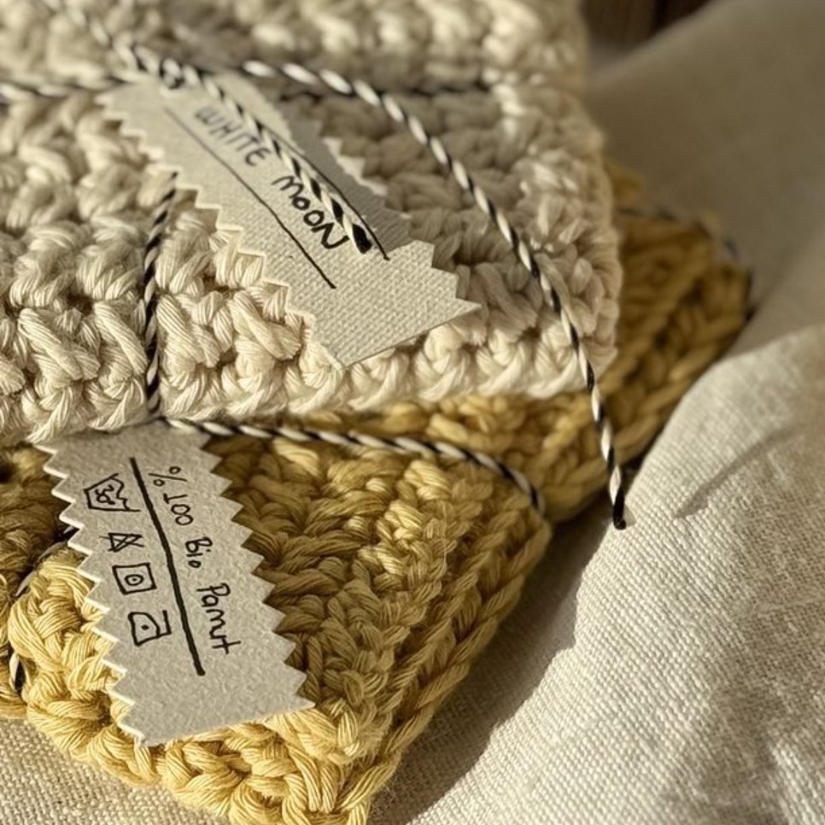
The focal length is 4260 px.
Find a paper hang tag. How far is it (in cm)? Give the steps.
Position in the image: (295, 213)
Endpoints: (118, 79), (430, 330)
Size in the image = √((430 - 118)² + (330 - 79)²) = 400 px
Physical size ≈ 4.7 cm
Depth = focal length · physical size / size in the image = 4260 · 4.7 / 400 = 50.1 cm
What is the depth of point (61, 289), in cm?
49.4
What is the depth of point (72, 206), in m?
0.506
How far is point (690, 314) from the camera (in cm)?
53.3
